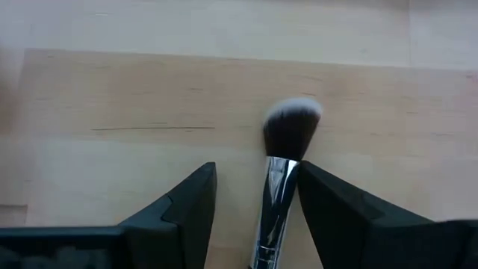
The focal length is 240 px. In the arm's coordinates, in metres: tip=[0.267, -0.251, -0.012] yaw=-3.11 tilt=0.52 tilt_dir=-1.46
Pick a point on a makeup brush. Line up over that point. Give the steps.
Makeup brush: at (293, 116)
Spot straight below the gripper: (261, 173)
Gap right in the image ~ 0.014 m
Gap up in the image ~ 0.024 m
Image right, in the arm's axes = (cos(yaw), sin(yaw)) = (cos(-3.11), sin(-3.11)) = (-1.000, -0.032)
Image up, in the arm's axes = (-sin(yaw), cos(yaw)) = (0.032, -1.000)
Move = gap right * image right + gap up * image up = 0.014 * (-1.000, -0.032) + 0.024 * (0.032, -1.000) = (-0.013, -0.024) m
Target = tip + move = (0.267, -0.251) + (-0.013, -0.024) = (0.254, -0.275) m
Distance to move = sqrt((-0.013)**2 + (-0.024)**2) = 0.027 m
Lined up before moving (within 0.02 m)? 0.027 >= 0.02, so no
